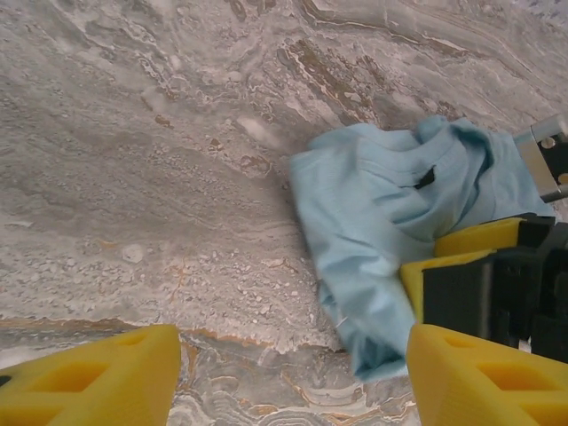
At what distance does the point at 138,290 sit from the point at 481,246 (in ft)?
0.719

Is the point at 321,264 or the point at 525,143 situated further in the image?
the point at 321,264

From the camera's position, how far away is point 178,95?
0.222 metres

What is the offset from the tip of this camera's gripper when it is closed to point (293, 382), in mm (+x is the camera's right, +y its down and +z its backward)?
(2, 66, -115)

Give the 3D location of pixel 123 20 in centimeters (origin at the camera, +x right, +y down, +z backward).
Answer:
(-10.4, -12.2, -21.8)

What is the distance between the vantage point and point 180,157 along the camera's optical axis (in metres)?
0.213

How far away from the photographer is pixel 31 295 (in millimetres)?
164

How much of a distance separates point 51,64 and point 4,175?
6.9 centimetres

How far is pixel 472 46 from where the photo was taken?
0.391 m

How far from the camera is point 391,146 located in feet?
0.851

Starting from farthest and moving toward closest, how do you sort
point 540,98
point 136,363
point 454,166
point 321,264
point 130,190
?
point 540,98, point 454,166, point 321,264, point 130,190, point 136,363

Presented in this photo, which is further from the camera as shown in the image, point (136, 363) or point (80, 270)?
point (80, 270)

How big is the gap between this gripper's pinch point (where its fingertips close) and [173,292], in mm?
119

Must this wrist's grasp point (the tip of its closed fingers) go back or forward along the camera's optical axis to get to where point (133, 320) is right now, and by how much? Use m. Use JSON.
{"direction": "forward", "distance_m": 0.087}

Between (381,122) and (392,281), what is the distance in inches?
5.73

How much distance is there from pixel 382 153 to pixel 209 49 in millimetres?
140

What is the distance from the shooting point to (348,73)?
0.293m

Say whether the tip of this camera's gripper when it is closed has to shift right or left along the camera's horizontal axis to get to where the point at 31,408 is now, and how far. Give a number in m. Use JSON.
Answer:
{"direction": "left", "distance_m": 0.045}

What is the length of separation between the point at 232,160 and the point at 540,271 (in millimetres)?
178

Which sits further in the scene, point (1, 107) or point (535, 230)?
point (535, 230)

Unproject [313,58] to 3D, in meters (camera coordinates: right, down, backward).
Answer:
(0.021, -0.126, -0.280)

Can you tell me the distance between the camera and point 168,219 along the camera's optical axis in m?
0.201

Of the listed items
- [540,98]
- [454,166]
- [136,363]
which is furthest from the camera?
[540,98]

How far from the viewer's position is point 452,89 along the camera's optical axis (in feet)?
1.157

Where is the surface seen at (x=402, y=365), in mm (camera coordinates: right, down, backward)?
(69, 91, -209)

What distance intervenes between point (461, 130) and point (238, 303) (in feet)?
0.697

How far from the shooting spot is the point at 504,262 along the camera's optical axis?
168 millimetres
